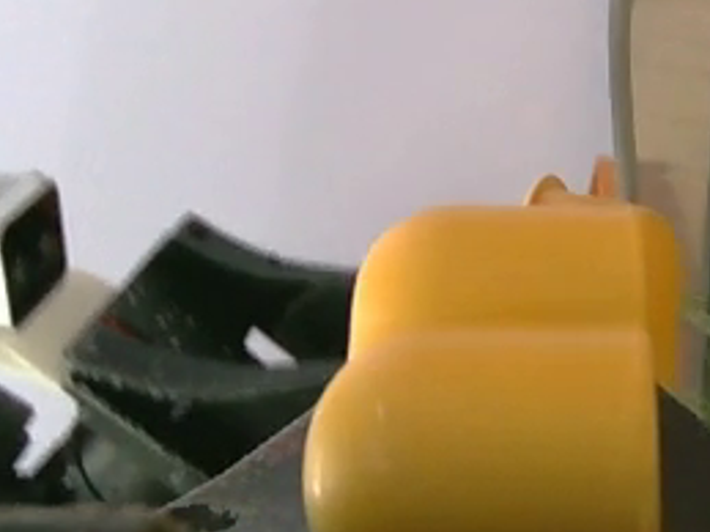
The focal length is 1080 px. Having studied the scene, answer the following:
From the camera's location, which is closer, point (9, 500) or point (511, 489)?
point (511, 489)

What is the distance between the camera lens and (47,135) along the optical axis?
941 mm

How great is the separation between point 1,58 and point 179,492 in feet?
2.151

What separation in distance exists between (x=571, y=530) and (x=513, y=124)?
2.930 feet

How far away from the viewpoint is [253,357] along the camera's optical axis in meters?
0.431

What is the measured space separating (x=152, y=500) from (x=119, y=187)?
57.2 centimetres

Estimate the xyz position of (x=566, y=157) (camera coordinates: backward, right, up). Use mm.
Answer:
(-928, 185, 95)

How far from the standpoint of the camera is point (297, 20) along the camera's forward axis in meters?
0.943

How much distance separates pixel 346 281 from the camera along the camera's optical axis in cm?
41.9

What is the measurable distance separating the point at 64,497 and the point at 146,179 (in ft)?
1.775

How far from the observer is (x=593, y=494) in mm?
60

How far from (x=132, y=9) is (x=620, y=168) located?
67.9cm

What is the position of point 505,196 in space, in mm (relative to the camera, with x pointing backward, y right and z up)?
(-929, 132, 61)

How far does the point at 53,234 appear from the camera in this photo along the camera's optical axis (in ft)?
1.328

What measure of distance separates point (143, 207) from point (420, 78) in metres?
0.256

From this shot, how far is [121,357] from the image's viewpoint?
0.369 m

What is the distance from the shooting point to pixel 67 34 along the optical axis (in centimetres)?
94.5

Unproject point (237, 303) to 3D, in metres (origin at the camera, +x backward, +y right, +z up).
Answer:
(-0.434, -0.044, -0.014)

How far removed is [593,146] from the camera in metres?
0.928
